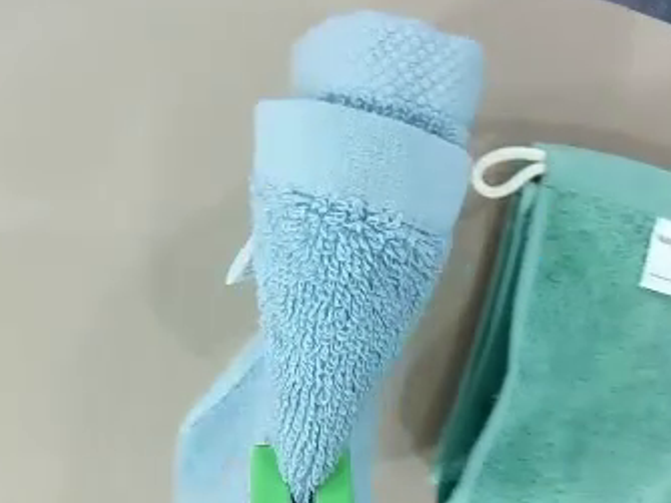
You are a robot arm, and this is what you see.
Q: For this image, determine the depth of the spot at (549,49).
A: About 32.3 centimeters.
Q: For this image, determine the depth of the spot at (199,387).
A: About 35.9 centimeters.
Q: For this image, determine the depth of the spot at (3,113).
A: About 37.3 centimeters.
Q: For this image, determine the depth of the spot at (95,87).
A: About 36.2 centimeters.
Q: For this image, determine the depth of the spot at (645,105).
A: About 31.6 centimeters.
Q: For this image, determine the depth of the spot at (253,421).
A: About 13.9 centimeters.
